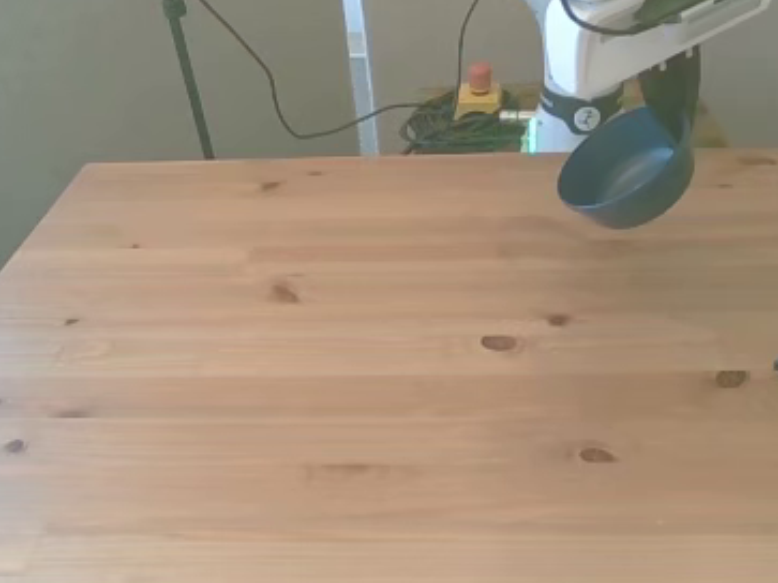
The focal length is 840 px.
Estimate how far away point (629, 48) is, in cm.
64.7
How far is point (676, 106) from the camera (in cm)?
70.8
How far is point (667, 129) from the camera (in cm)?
72.4
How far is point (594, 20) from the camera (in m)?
0.61
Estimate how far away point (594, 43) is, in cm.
63.1
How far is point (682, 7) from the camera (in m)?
0.65
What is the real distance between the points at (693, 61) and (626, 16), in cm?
9.0
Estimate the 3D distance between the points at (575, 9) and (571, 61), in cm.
3.8
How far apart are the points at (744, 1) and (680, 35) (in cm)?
6.5
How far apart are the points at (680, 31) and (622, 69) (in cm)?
5.7
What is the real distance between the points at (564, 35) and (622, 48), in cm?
5.1
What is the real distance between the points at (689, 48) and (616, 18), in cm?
8.7
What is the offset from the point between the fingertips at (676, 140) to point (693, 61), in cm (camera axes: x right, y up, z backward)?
0.1, 6.1, 4.9
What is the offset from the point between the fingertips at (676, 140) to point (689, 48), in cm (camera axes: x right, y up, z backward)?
-0.5, 7.0, 5.8
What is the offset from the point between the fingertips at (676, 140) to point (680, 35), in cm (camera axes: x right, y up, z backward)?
-1.7, 7.6, 7.8
